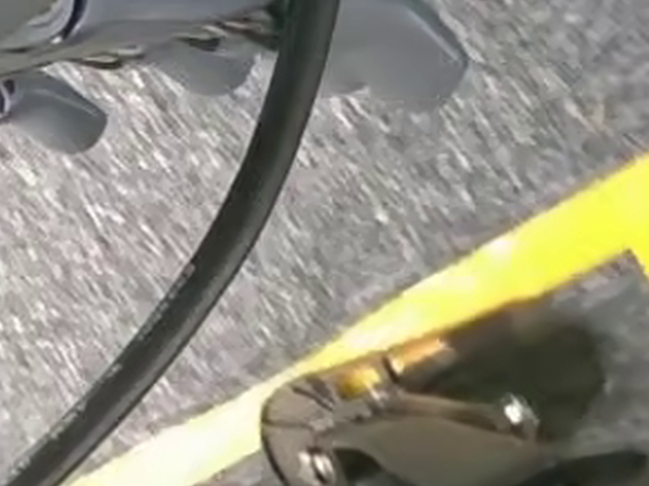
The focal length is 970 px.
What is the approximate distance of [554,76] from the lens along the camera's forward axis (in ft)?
2.073

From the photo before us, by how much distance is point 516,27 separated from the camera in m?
0.631

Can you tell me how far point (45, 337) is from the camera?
711 mm

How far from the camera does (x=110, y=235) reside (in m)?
0.683

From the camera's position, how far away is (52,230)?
0.690m

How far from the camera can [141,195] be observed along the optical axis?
0.671 metres

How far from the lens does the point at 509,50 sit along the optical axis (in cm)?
63.3
